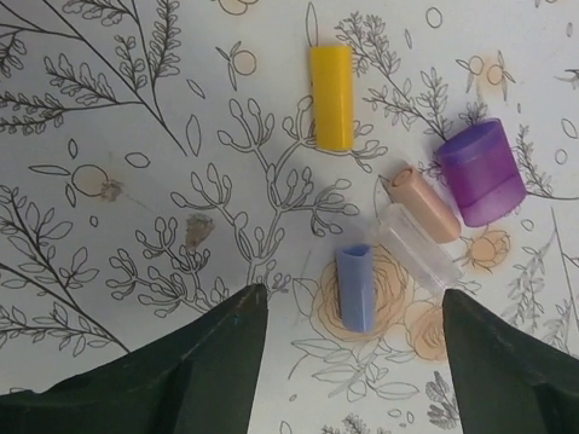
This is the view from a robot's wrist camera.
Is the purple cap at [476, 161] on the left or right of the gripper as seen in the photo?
right
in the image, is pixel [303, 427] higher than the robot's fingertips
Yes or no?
no
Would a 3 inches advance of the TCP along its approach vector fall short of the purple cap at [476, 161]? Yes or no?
no
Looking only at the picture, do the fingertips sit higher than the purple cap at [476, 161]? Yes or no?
no
